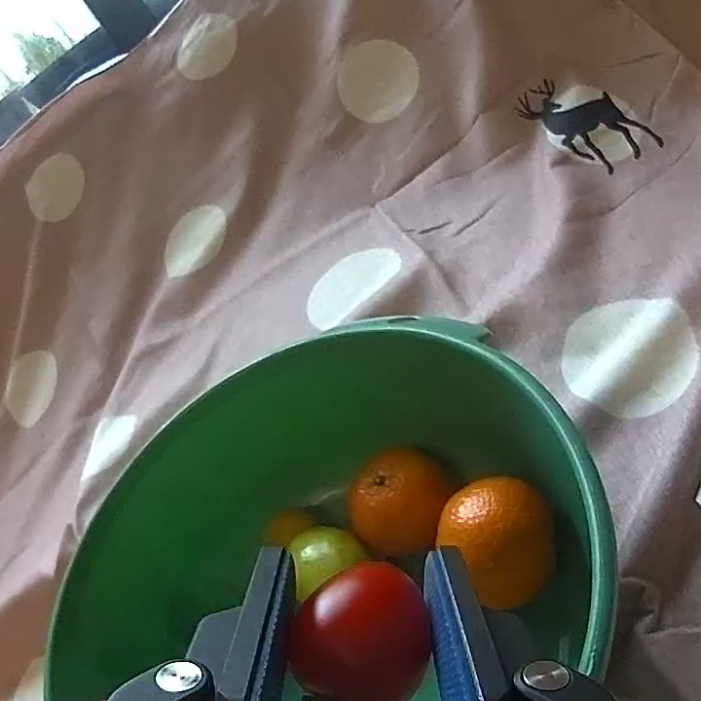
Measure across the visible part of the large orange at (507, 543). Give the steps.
True span ≈ 4.3 cm
Edge pixels: (464, 488), (542, 588)
Span in pixels = √((542 - 464)² + (588 - 488)²) = 127 px
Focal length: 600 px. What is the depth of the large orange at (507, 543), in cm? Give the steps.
Depth = focal length × true span / span in pixels = 600 × 4.3 / 127 = 20.3 cm
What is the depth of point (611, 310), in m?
0.267
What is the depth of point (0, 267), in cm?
50.8
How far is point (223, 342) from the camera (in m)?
0.406
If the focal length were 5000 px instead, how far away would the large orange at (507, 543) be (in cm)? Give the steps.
Depth = focal length × true span / span in pixels = 5000 × 4.3 / 127 = 169.3 cm
